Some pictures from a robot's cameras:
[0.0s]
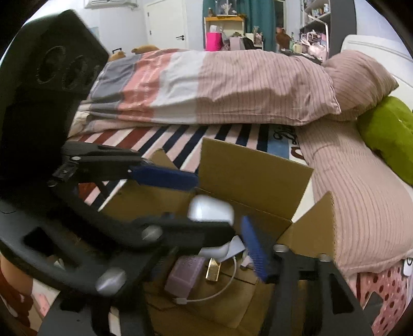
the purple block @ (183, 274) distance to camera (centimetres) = 19
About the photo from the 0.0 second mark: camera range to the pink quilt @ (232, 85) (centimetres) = 41
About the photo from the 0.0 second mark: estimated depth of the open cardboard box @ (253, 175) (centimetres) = 17
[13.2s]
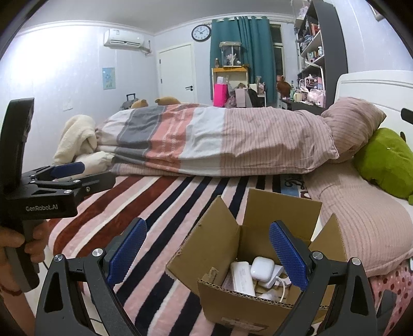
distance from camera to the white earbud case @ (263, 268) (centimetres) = 24
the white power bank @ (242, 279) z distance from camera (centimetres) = 22
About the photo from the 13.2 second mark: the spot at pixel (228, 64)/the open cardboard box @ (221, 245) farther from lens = spot at pixel (228, 64)
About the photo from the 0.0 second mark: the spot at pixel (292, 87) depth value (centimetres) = 34
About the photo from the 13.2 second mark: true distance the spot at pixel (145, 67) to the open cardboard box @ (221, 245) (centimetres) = 353
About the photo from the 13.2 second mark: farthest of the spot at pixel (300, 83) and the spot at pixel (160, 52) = spot at pixel (160, 52)
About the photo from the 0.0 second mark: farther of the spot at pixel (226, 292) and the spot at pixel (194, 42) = spot at pixel (194, 42)
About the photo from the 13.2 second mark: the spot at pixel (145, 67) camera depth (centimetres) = 254
